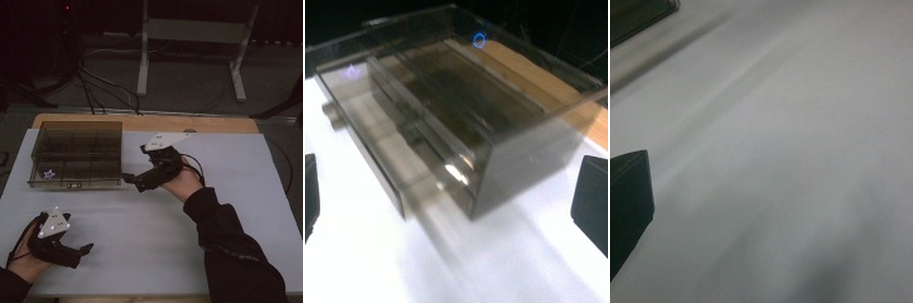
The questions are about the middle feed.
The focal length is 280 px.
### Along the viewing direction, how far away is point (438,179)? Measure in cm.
Roughly 20.2 cm.

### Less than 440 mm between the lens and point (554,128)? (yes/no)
Yes

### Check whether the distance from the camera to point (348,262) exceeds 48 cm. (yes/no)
No

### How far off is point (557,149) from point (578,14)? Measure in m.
Around 1.303 m.

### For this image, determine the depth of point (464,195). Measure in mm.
250 mm from the camera.

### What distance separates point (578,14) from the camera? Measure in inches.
Approximately 52.1 in.

